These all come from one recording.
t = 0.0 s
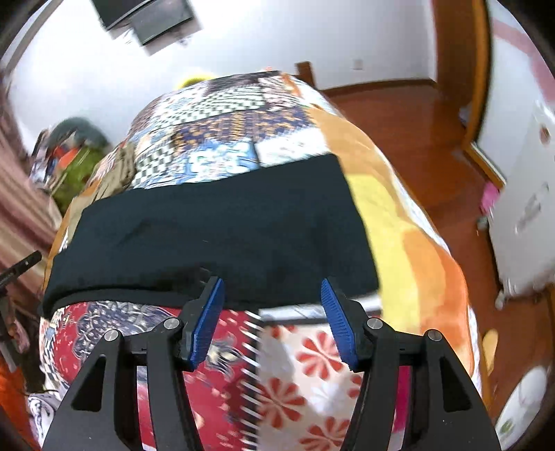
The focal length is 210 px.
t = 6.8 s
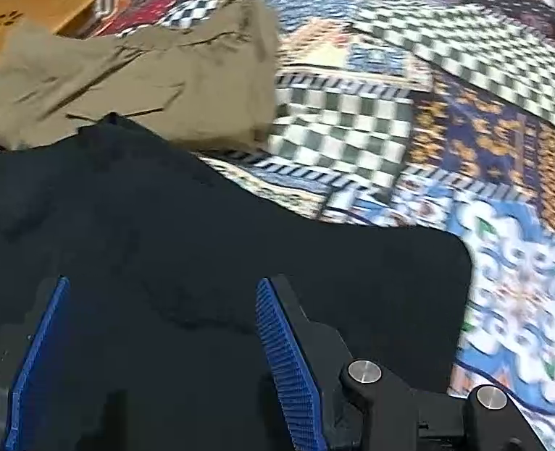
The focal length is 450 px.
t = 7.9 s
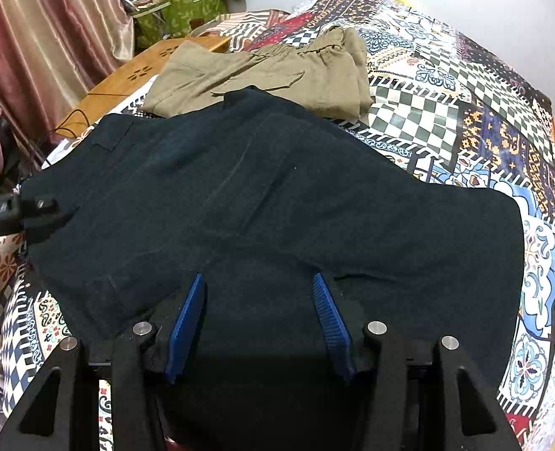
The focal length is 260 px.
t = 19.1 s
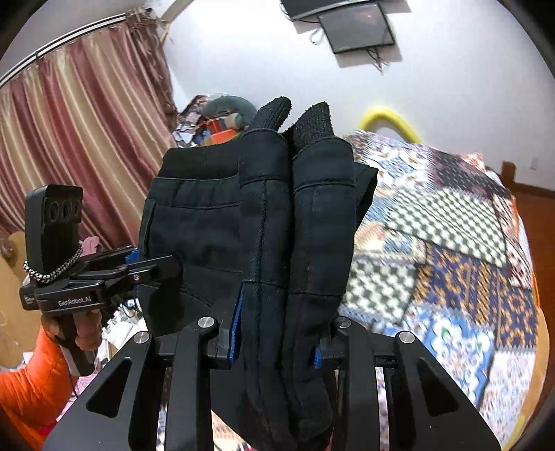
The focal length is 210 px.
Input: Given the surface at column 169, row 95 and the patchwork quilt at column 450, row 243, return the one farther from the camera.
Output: the surface at column 169, row 95
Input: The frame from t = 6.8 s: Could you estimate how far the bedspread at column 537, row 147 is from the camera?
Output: 33.9 centimetres
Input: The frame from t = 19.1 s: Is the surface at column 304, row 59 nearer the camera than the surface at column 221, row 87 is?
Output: yes
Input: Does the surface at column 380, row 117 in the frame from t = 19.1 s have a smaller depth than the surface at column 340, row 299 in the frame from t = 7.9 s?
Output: no
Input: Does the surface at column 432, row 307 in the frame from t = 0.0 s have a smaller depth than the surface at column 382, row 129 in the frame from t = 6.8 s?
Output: yes
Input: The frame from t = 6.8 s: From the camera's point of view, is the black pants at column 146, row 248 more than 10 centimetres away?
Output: yes
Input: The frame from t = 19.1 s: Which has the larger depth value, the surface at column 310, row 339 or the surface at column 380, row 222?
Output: the surface at column 380, row 222
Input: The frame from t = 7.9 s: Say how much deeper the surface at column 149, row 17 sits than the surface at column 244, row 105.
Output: 81.0 centimetres
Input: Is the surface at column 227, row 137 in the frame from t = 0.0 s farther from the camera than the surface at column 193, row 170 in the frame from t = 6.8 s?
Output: yes
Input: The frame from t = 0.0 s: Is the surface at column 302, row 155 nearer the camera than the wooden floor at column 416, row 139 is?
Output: yes
